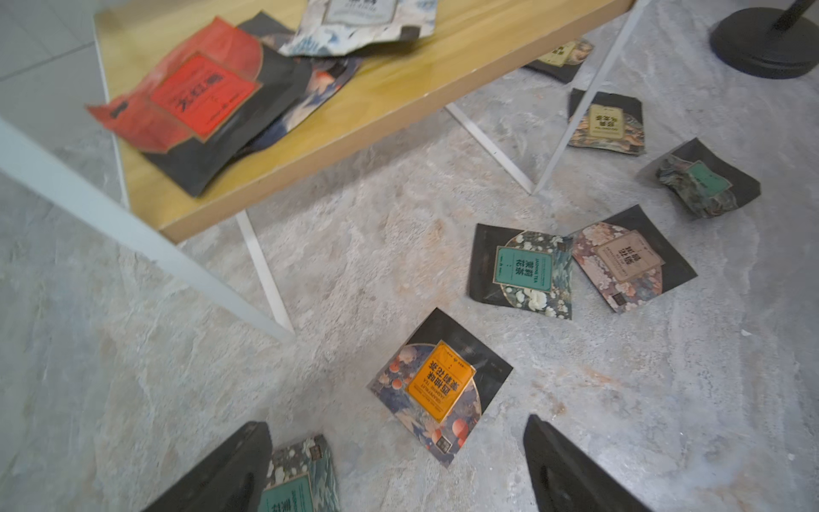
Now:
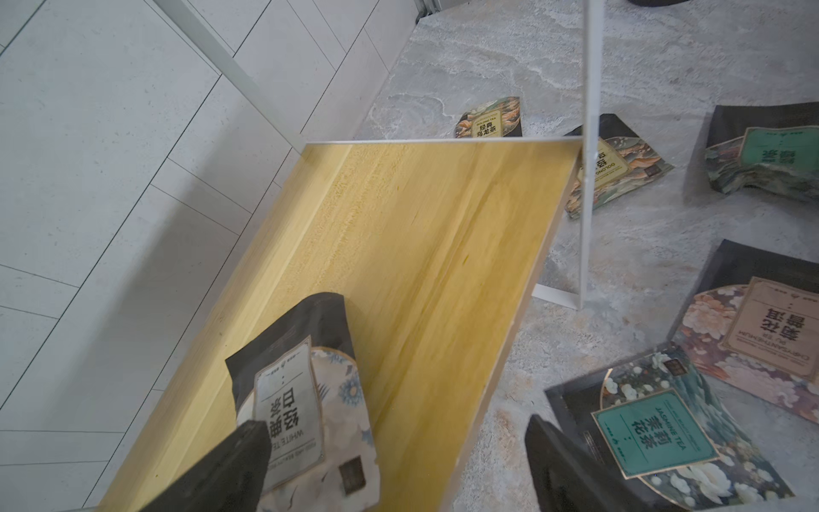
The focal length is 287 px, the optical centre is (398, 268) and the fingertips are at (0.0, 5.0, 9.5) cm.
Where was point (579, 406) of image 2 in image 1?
[493, 240]
